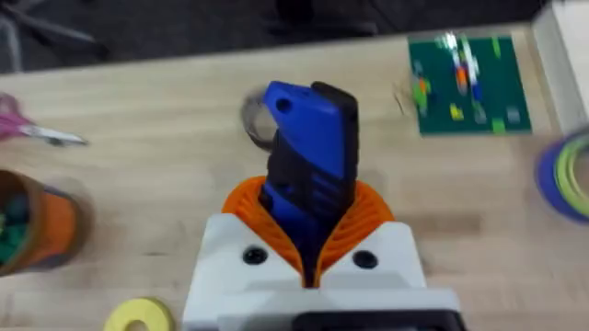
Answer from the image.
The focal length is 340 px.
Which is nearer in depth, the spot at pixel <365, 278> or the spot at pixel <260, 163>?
the spot at pixel <365, 278>

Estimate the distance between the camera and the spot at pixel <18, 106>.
around 573 mm

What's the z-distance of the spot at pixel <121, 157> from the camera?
around 537 mm

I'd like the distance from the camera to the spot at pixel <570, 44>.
around 482 mm

